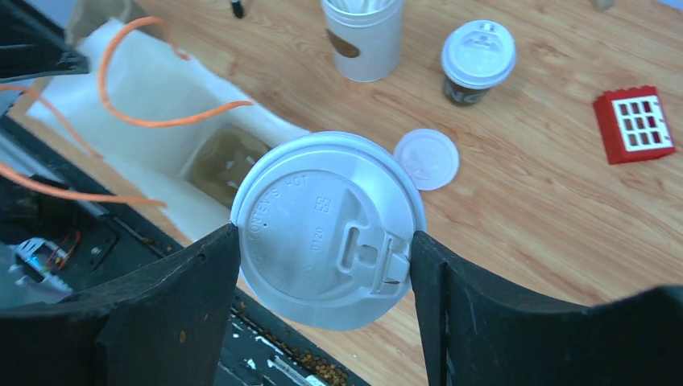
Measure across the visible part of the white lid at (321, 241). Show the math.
True size ≈ 8.4 cm
Edge pixels: (300, 322), (351, 134)
Size in pixels = √((351 - 300)² + (322 - 134)²) = 195 px
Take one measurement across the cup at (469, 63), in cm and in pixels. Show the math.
True size ≈ 8.8 cm
Edge pixels: (441, 63), (515, 63)
Size in pixels = 515 - 441 = 74 px
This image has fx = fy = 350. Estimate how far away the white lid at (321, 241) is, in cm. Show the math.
Depth = focal length × true size / size in pixels = 350 × 8.4 / 195 = 15.1 cm
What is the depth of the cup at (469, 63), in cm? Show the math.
Depth = focal length × true size / size in pixels = 350 × 8.8 / 74 = 41.6 cm
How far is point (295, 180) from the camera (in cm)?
14.5
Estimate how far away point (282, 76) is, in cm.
57.1
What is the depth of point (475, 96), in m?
0.476
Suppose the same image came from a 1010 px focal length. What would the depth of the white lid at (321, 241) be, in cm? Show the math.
Depth = focal length × true size / size in pixels = 1010 × 8.4 / 195 = 43.5 cm
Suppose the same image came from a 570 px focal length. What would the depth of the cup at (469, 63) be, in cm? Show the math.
Depth = focal length × true size / size in pixels = 570 × 8.8 / 74 = 67.8 cm
